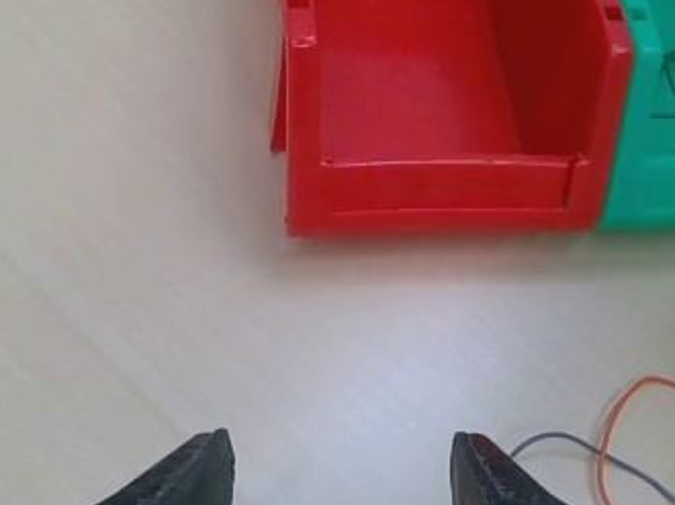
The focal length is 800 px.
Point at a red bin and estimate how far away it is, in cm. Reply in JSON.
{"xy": [455, 66], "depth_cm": 35.7}
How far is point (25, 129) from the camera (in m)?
0.31
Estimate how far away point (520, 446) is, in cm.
29.6
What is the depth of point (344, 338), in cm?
30.1
